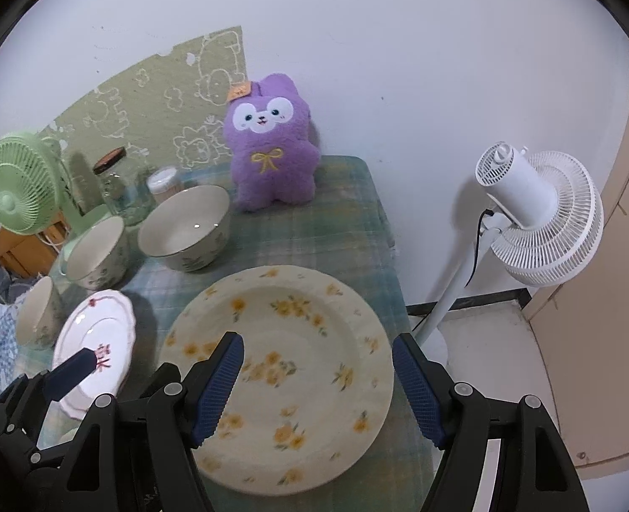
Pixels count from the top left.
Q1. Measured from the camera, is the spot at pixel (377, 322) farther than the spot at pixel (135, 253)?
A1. No.

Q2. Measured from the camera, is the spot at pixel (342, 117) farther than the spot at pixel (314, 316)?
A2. Yes.

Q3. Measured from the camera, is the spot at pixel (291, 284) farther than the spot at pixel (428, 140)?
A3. No.

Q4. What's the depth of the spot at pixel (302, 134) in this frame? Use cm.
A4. 35

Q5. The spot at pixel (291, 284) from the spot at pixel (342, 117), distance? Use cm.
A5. 34

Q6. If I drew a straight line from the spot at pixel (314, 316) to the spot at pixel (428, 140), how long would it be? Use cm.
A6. 42

